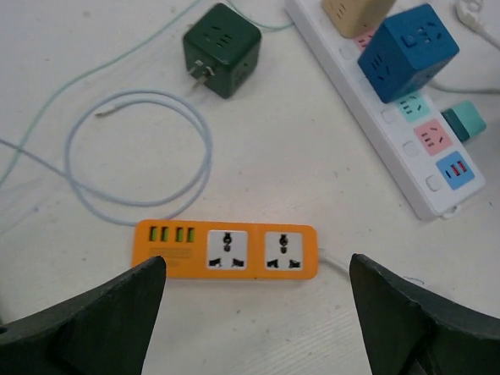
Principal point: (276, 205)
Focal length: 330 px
- the fingertips are the origin. camera axes are x right, y up, z backward. where is the orange power strip, in centimeters?
= (-5.9, -1.2, -12.9)
- Tell me where the plug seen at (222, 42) is, measured from the fingertips: x, y, z in centimeters, camera axes x right, y up, z backward.
= (-4.1, 17.4, -15.3)
